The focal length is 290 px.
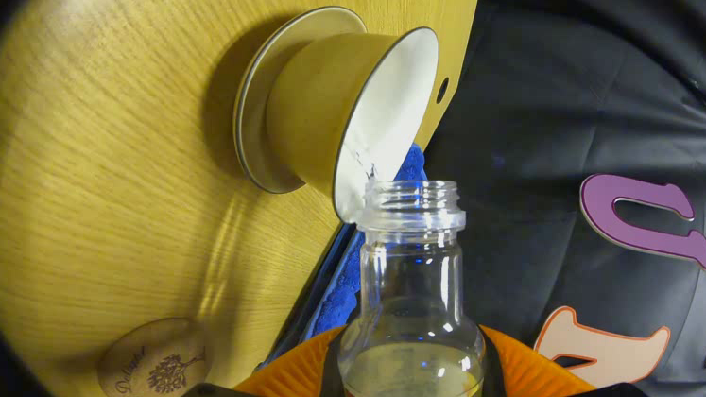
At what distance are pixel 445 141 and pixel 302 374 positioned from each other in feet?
1.865

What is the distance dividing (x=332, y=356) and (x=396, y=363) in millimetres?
32

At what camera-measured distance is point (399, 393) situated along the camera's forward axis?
7.8 centimetres

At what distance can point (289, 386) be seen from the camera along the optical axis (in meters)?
0.079

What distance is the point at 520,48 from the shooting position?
0.468 metres

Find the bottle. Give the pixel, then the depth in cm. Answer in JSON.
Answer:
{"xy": [408, 338], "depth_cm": 9.0}

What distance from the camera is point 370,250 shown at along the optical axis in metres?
0.099

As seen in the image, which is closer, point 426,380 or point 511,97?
point 426,380

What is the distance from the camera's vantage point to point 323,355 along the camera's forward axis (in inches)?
4.08

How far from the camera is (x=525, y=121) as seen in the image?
488 millimetres

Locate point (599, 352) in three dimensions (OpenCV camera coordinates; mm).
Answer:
(398, 303, 266)

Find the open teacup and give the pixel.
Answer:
[340,116]

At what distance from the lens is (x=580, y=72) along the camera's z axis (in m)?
0.407

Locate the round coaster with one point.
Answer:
(153, 365)

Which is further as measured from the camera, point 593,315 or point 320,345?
point 593,315

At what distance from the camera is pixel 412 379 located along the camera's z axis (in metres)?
0.080

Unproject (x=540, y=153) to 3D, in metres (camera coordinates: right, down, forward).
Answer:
(0.369, -0.109, 0.480)

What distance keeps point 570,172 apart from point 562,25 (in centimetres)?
42.9

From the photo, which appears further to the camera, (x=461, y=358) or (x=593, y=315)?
(x=593, y=315)

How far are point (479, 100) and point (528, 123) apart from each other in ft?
0.387
